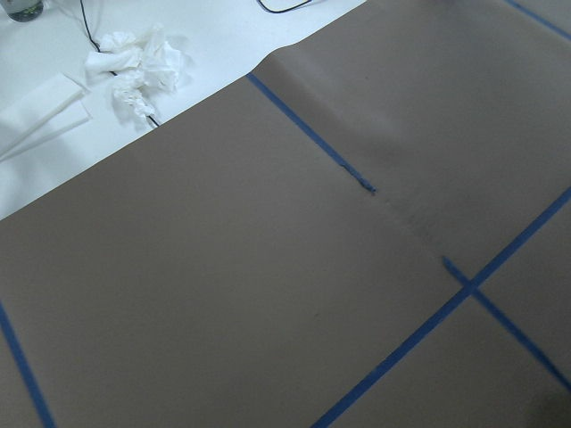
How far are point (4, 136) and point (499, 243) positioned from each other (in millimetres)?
695

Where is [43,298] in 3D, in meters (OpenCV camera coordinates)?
(-0.251, 0.085, 0.428)

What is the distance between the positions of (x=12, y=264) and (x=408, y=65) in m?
0.547

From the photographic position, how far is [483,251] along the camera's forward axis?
0.452m

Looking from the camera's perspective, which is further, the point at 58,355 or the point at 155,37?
the point at 155,37

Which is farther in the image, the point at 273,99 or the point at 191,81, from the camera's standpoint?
the point at 191,81

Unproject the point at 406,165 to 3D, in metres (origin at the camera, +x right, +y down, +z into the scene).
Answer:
(0.145, -0.062, 0.502)

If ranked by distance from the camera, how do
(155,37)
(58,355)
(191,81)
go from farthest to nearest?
(155,37) → (191,81) → (58,355)

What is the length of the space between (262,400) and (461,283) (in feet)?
0.771

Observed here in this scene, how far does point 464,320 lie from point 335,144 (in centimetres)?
24.9

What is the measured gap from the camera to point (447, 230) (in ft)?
1.519

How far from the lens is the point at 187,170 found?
498 mm

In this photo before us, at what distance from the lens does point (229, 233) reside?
0.461 metres

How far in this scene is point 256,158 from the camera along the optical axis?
506mm

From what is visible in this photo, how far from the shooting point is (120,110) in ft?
2.122

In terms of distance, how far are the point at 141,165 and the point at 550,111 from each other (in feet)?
1.725

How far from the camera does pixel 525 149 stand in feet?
1.682

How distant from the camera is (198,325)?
416 mm

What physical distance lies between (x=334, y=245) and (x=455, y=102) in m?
0.265

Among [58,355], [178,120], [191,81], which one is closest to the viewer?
[58,355]

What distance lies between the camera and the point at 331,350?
1.332 ft

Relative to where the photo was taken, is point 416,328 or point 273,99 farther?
point 273,99

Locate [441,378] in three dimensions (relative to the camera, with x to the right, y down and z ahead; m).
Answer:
(0.147, 0.154, 0.394)
